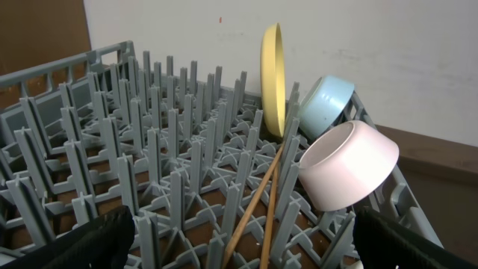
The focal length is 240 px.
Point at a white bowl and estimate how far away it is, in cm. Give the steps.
Position in the image: (349, 159)
Opposite edges: (307, 191), (385, 136)
Size in pixels = sqrt((385 - 307)^2 + (191 - 136)^2) = 95 px
Actual size ≈ 10.2 cm
Distance from the camera = focal length * actual size / size in pixels = 240 * 10.2 / 95 = 25.8 cm
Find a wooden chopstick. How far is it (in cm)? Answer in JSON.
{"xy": [241, 226], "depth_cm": 24.6}
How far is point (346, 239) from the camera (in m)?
0.230
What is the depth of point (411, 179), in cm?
41.2
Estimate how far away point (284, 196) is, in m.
0.279
